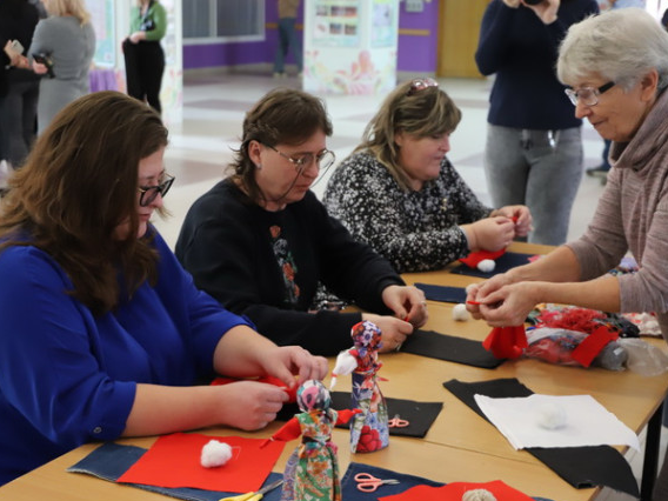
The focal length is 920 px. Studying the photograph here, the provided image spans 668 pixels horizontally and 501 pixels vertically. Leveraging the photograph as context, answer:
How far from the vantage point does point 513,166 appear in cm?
385

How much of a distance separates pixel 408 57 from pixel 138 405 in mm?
15990

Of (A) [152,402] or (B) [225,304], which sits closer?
(A) [152,402]

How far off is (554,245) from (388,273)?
1518 millimetres

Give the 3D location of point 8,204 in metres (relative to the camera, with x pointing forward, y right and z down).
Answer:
(1.67, -0.59, -0.08)

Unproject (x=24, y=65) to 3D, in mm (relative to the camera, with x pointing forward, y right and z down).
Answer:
(5707, -1904, -1138)

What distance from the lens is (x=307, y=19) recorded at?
1376 cm

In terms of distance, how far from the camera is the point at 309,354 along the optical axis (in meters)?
1.91

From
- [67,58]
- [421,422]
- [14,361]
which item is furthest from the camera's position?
[67,58]

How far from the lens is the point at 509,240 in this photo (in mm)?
3020

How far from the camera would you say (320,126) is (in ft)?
7.51

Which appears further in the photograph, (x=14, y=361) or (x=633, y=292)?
(x=633, y=292)

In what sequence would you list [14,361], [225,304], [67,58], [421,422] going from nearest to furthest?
1. [14,361]
2. [421,422]
3. [225,304]
4. [67,58]

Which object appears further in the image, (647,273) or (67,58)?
(67,58)

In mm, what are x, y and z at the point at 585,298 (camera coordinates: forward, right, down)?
(2048, 562, 107)

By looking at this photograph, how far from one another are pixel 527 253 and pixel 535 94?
91cm

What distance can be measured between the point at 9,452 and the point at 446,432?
79 cm

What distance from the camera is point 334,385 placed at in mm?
1954

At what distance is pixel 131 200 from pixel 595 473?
0.94m

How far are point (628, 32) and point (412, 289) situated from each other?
826 mm

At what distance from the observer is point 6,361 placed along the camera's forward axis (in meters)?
1.50

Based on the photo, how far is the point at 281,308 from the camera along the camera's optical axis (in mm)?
2347

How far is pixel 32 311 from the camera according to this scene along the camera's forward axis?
151 centimetres
